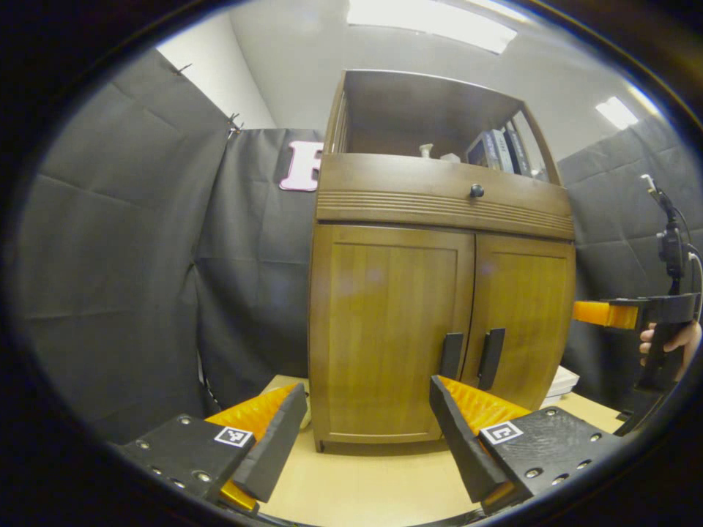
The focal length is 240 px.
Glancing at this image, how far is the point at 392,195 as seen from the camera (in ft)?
1.180

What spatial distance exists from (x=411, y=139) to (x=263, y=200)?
59.0 centimetres

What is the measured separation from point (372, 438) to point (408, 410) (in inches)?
4.25

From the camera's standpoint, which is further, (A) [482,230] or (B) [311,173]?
(B) [311,173]

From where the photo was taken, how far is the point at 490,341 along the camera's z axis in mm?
322

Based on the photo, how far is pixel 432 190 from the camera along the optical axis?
35.8 cm

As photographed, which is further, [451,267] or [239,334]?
[239,334]

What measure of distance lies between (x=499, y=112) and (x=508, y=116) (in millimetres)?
32

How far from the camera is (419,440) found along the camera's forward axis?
337 millimetres

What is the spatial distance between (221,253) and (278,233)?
0.243m

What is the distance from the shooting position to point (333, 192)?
14.33 inches

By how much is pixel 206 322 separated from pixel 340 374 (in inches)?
27.25

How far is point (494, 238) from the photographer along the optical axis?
1.137 feet

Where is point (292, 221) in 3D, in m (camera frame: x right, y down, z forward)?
(-0.216, -0.174, 0.823)

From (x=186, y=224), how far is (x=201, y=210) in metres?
0.107

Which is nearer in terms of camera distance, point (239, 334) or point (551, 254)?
point (551, 254)

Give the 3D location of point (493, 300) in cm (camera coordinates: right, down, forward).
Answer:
(23.9, 7.0, 34.1)

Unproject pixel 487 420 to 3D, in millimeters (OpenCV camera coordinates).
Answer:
(65, 87, 74)

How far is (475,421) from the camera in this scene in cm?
7.6

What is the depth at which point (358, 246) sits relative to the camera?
35.7 centimetres

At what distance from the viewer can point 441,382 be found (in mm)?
127
